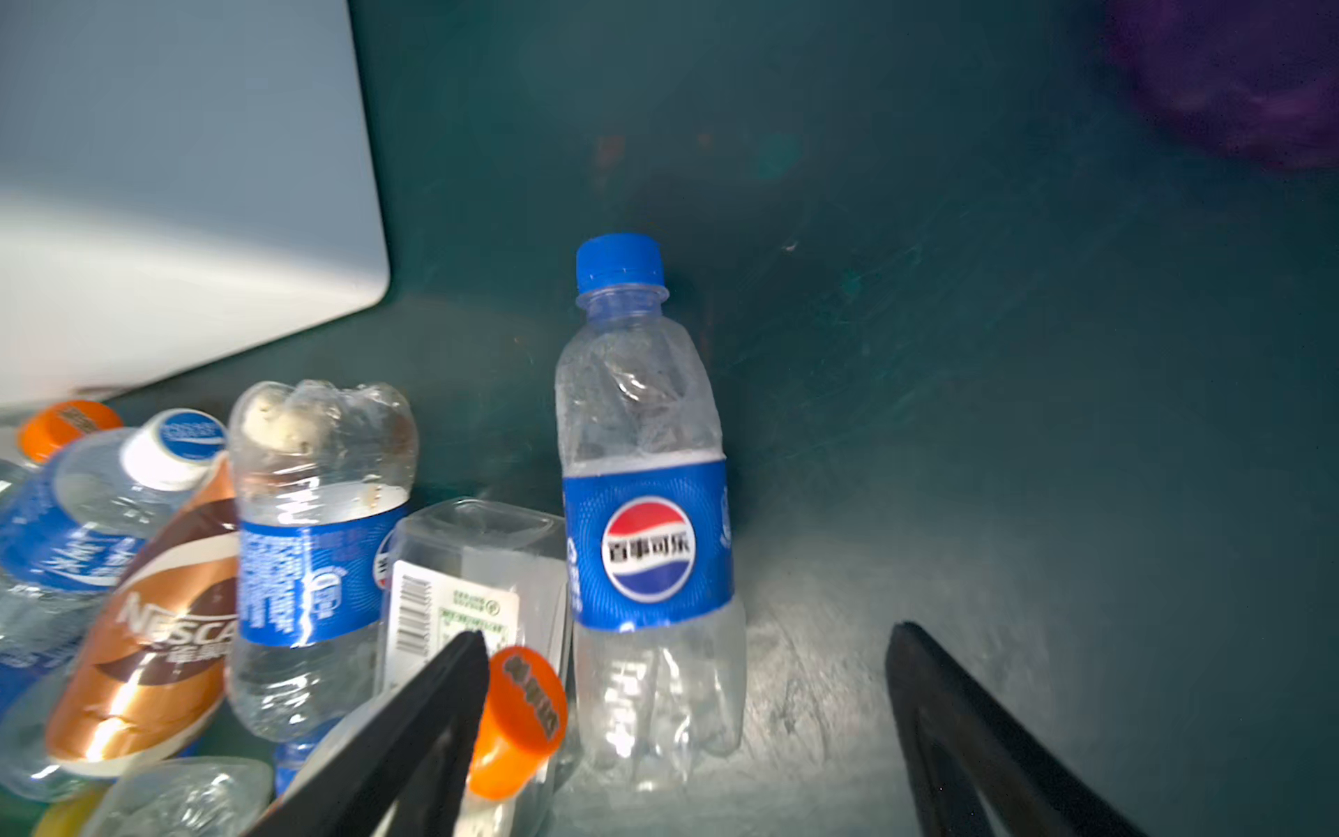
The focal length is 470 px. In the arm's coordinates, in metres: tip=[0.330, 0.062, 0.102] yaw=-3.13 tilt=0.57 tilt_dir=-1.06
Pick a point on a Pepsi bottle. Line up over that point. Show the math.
Pepsi bottle: pixel (653, 536)
Going straight down, the gripper lands at: (711, 581)
Gap right in the picture ≈ -0.015 m
Gap up in the picture ≈ 0.012 m
Picture right, in the arm's axes = (cos(yaw), sin(yaw)) = (cos(-3.13), sin(-3.13)) = (-1.000, -0.012)
Picture up, in the arm's axes = (-sin(yaw), cos(yaw)) = (0.012, -1.000)
Move = gap right × picture right + gap up × picture up = -0.015 × (-1.000, -0.012) + 0.012 × (0.012, -1.000) = (0.015, -0.012) m
Goal = tip + move = (0.330, 0.062) + (0.015, -0.012) = (0.345, 0.050) m
Length of the move = √(0.015² + (-0.012)²) = 0.019 m
Lined up already (within 0.02 m)? 0.019 < 0.02, so yes
